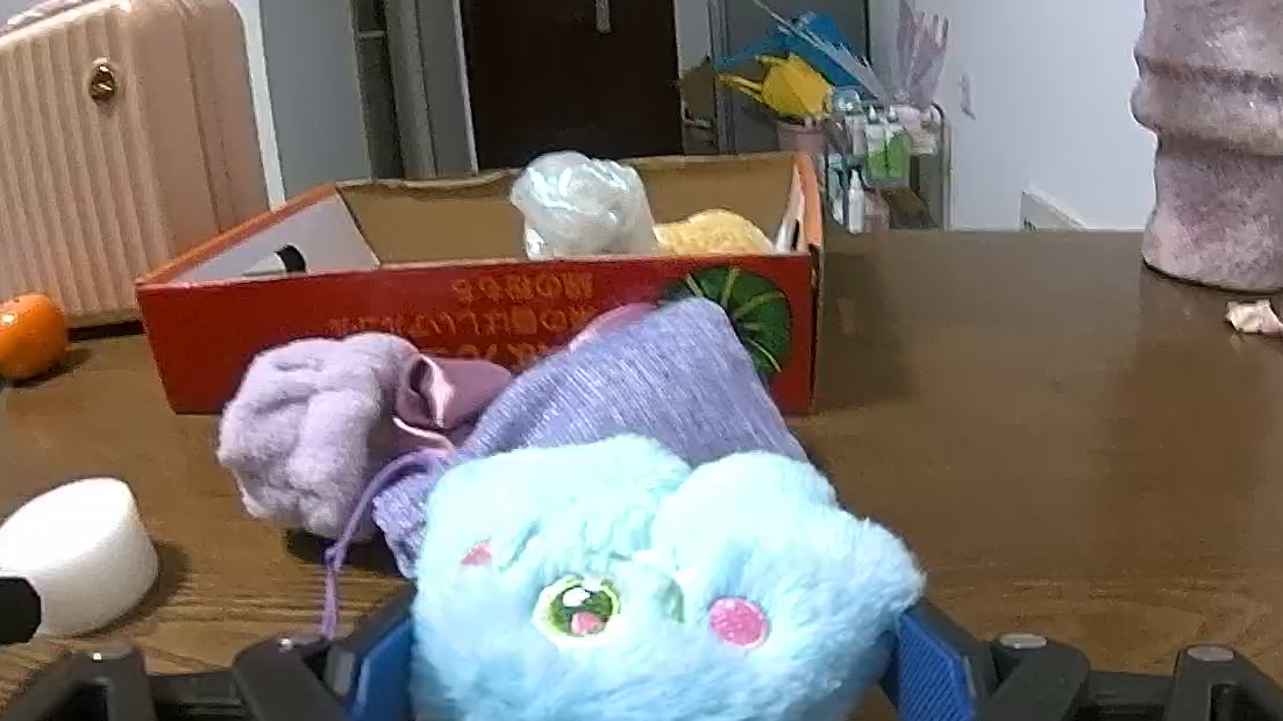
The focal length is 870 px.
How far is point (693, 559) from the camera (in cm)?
12.2
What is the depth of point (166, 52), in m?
0.466
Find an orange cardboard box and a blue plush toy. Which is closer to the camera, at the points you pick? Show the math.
Orange cardboard box: pixel (475, 301), depth ≈ 34.5 cm
Blue plush toy: pixel (643, 637), depth ≈ 11.0 cm
Comparison: 11.0 < 34.5
Closer: blue plush toy
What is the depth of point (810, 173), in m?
0.461
